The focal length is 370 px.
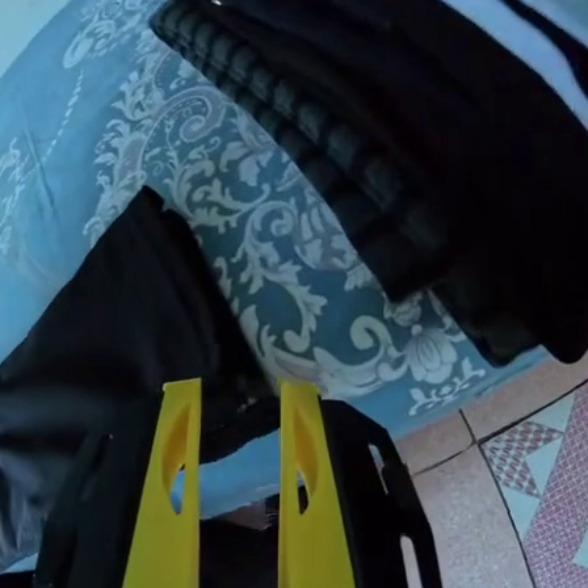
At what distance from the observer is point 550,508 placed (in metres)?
0.745

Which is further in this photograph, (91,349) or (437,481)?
(437,481)

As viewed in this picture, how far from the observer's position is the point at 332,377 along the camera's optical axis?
0.282m

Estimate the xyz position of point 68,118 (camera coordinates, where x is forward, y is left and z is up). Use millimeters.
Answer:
(531, 356, 318)

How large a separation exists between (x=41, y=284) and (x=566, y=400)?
1.176 meters

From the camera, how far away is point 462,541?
0.804 meters

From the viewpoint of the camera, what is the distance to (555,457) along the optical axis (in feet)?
2.582

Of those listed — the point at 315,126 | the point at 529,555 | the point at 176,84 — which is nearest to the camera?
the point at 315,126

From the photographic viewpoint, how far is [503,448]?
33.35 inches

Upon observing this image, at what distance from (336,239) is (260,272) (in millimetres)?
69

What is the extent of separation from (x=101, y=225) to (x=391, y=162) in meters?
0.343

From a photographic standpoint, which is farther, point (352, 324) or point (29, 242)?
point (29, 242)

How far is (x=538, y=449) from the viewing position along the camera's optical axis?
81.1 cm

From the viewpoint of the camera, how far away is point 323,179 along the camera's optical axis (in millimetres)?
266

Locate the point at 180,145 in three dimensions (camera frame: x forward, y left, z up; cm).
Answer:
(39.8, 12.0, 17.3)

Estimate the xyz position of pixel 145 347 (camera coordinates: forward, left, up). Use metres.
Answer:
(0.316, 0.135, -0.044)

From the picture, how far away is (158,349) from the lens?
310 millimetres

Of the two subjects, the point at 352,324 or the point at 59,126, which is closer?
the point at 352,324

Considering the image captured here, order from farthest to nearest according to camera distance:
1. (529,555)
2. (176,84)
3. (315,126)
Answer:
1. (529,555)
2. (176,84)
3. (315,126)

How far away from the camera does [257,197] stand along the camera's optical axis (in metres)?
0.340

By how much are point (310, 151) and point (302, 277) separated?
0.098m

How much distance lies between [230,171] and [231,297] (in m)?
0.131

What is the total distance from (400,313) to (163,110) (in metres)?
0.372
